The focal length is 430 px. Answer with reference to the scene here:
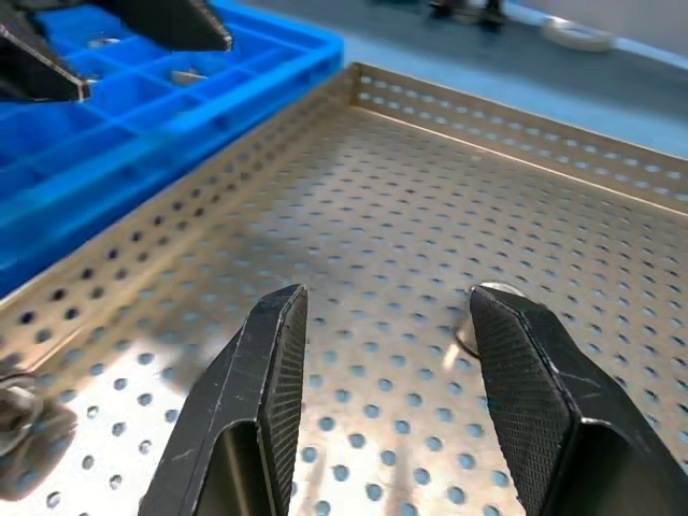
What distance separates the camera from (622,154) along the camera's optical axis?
32.9 centimetres

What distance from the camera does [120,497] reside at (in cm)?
16.2

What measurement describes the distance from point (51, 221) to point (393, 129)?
0.277 metres

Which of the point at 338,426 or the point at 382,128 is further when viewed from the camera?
the point at 382,128

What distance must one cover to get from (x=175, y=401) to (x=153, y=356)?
1.07 inches

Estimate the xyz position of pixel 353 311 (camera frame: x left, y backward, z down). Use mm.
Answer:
(-9, -233, 27)

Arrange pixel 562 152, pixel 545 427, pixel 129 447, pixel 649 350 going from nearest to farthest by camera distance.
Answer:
pixel 545 427
pixel 129 447
pixel 649 350
pixel 562 152

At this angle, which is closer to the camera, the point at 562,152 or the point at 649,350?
the point at 649,350

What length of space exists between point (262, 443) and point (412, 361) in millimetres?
162

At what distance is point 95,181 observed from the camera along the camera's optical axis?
0.201 m

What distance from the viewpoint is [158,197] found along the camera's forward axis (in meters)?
0.224

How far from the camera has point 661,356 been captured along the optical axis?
0.230 metres

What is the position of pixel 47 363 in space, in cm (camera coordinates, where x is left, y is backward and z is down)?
(13.2, -19.5, 4.7)

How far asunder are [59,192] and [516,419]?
8.01 inches

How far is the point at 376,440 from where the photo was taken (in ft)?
0.608

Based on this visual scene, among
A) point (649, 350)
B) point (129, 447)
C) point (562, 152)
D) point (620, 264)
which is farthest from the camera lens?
point (562, 152)

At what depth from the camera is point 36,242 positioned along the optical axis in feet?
0.627

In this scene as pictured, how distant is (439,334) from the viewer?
0.227 meters

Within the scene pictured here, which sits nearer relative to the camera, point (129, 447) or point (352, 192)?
point (129, 447)

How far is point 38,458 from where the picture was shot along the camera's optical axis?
6.59 inches

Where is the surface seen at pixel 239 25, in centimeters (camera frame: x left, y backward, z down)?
(9.0, -39.3, -22.0)

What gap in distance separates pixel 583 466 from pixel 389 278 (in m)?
0.192

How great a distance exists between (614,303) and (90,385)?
28.7cm
